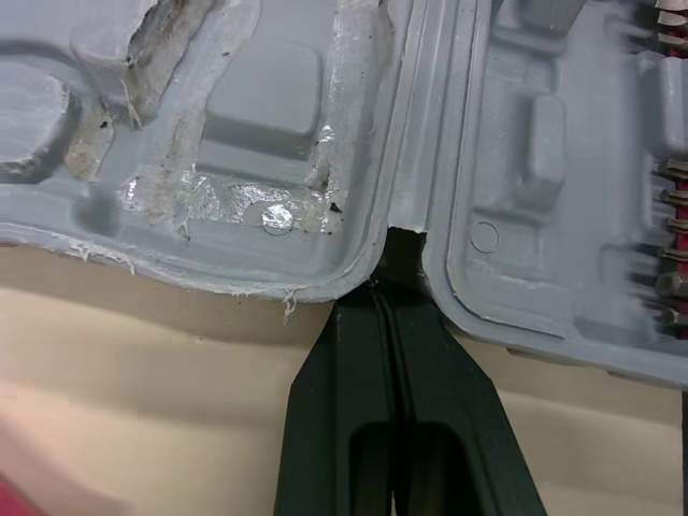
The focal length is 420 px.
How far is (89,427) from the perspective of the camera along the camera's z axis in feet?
0.303

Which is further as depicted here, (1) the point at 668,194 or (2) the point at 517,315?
(1) the point at 668,194

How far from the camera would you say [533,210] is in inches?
4.00

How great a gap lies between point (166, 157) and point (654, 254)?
0.120 metres

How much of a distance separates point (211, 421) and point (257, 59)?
8.5 centimetres

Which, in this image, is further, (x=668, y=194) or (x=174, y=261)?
(x=668, y=194)

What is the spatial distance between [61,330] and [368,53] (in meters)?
0.097

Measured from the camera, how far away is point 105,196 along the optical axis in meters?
0.086

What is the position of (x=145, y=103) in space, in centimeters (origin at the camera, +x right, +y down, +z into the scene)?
(-4.4, -3.4, 9.2)

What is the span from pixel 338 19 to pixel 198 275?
7.5 cm

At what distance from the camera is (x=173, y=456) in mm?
92

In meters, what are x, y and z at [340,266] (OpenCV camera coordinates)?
(-0.001, 0.002, 0.083)

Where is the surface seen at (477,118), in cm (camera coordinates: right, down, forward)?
(3.0, -3.2, 9.6)

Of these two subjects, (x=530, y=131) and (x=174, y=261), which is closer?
(x=174, y=261)

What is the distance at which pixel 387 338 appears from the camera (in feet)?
0.241

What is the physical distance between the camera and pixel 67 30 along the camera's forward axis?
9.1cm

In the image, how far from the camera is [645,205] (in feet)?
0.354

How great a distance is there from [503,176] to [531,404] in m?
0.054

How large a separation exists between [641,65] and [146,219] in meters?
0.141

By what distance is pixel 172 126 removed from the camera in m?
0.093

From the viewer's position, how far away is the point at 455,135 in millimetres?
93
